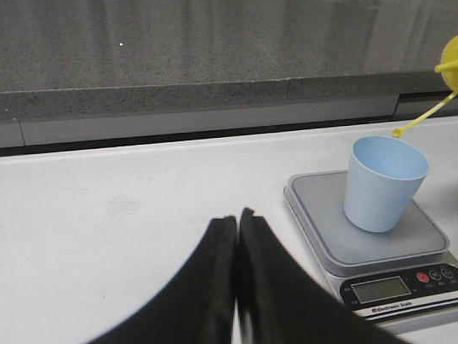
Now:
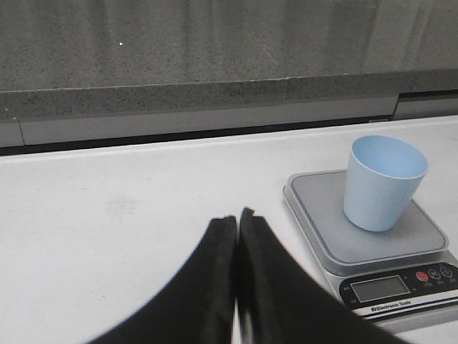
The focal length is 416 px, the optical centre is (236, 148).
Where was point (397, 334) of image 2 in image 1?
[398, 335]
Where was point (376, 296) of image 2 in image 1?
[377, 297]
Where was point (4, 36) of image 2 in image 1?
[4, 36]
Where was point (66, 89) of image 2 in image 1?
[67, 90]
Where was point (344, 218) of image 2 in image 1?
[345, 219]
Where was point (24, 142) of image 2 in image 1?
[24, 143]
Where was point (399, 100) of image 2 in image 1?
[399, 100]
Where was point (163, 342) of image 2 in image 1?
on the gripper
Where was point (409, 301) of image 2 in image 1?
[410, 302]
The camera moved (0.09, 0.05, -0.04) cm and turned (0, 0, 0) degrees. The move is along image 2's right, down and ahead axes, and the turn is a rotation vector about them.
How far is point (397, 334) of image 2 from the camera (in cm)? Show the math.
Match in image 1: (398, 335)
Lens distortion: small
Corrected for the turn = (398, 335) rotated by (0, 0, 0) degrees = (398, 335)
Shift in x = 398 − 397 = 1 px, too small to triangulate
Depth by eye ≈ 38.4 cm
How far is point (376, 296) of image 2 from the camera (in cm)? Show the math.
Match in image 1: (377, 297)
Lens distortion: small
Corrected for the turn = (377, 297) rotated by (0, 0, 0) degrees = (377, 297)
Shift in x = 377 − 376 = 1 px, too small to triangulate
Depth by eye ≈ 40.1 cm
